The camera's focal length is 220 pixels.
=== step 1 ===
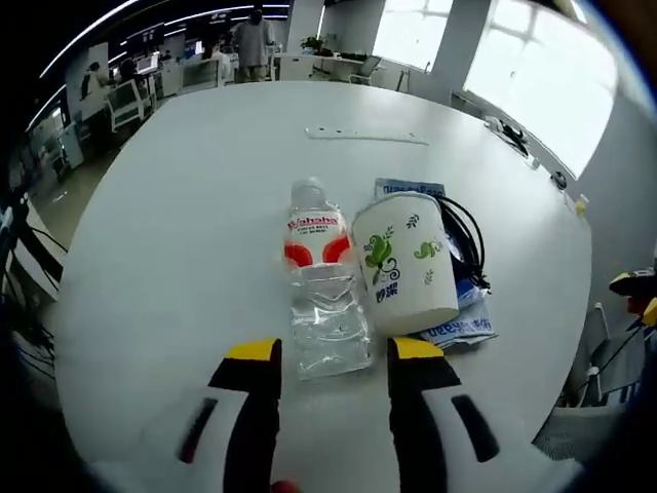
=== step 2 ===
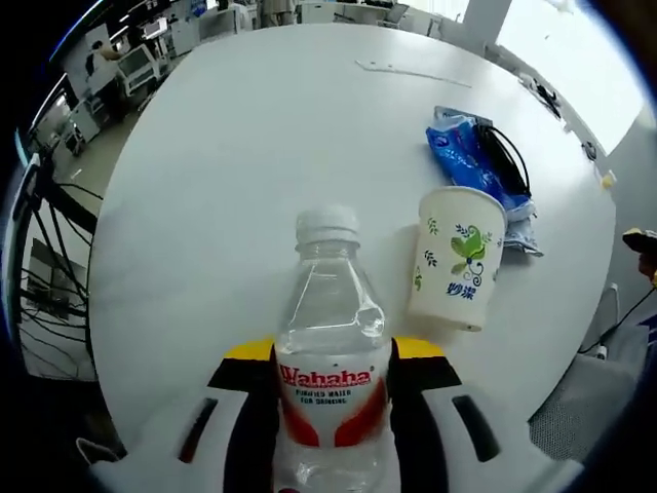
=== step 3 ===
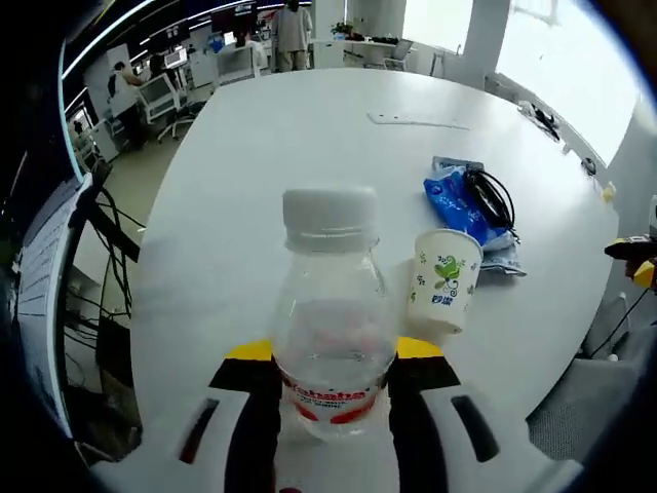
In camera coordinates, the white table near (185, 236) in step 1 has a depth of 19.0 cm.
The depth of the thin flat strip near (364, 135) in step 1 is 39.5 cm.
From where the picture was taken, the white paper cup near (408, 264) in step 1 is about 11.6 cm away.
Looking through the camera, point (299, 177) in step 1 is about 27.4 cm away.
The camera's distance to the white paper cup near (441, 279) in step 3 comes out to 15.9 cm.
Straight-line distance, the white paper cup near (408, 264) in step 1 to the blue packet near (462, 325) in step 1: 10.5 cm.
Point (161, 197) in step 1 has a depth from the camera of 21.7 cm.
